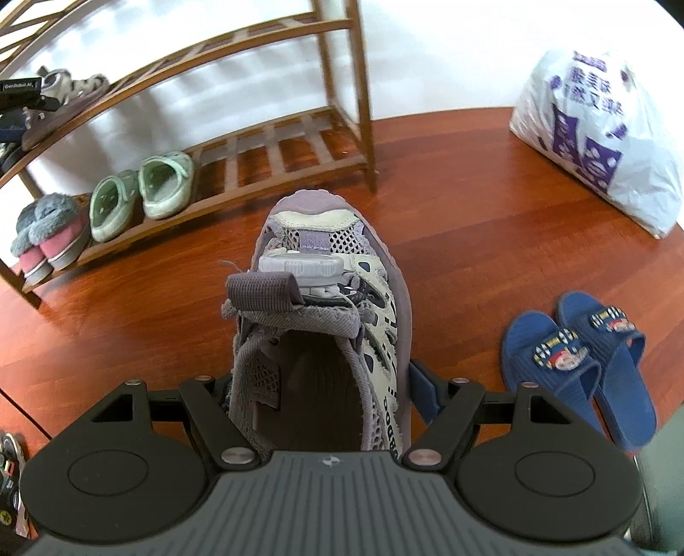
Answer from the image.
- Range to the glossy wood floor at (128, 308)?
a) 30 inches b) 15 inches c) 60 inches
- b)
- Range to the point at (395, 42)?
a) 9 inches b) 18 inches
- b)
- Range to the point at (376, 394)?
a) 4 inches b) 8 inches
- a)
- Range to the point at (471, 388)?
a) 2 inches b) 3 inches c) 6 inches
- b)
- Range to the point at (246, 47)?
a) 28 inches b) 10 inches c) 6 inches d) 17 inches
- b)
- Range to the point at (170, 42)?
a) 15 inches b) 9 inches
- a)
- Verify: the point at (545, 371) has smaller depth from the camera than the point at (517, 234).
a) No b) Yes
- b)
